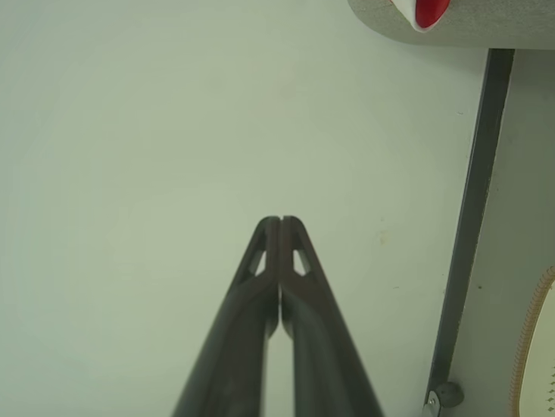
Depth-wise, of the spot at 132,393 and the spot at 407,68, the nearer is the spot at 407,68.
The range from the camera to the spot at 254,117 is 610 millimeters.
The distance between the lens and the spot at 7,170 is 588 millimeters.
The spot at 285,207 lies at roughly 686 millimeters from the camera.
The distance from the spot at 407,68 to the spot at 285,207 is 311 millimeters.
